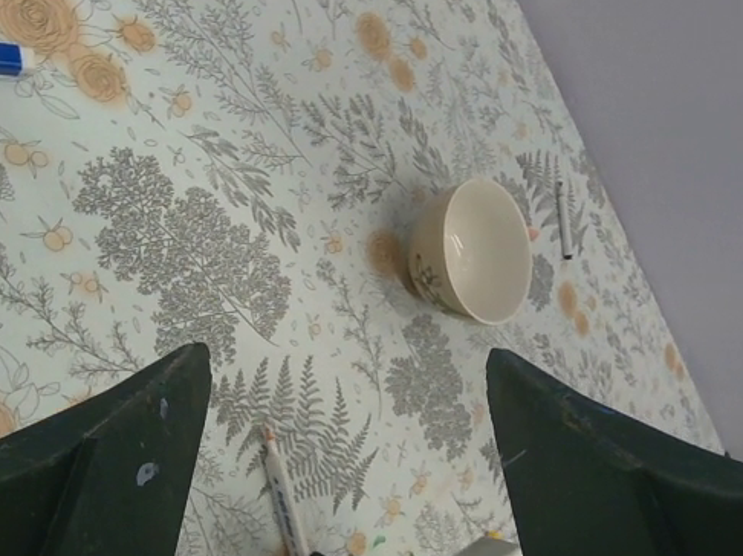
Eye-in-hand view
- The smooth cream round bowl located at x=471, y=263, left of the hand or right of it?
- The smooth cream round bowl located at x=471, y=263? right.
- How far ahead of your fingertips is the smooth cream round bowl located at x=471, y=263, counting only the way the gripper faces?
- About 267 mm along the axis.
